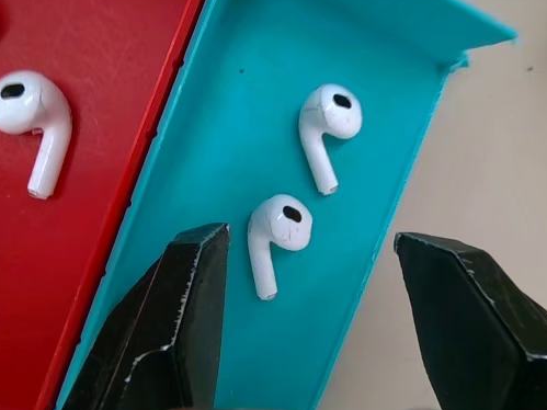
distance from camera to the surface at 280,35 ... 13 cm
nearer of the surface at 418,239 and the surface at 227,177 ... the surface at 418,239
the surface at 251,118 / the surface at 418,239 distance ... 6 cm
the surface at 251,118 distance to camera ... 13 cm
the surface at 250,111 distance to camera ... 13 cm
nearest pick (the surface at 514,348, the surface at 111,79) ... the surface at 514,348
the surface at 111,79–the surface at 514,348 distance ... 12 cm
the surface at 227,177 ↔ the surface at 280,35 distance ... 5 cm
